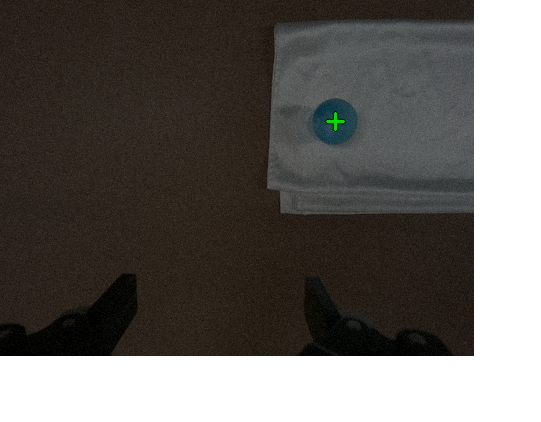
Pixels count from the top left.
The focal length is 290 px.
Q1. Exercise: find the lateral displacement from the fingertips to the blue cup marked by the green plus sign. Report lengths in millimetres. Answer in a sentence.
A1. The lateral shift required before the jaws line up with the blue cup marked by the green plus sign is 174 millimeters to the right.

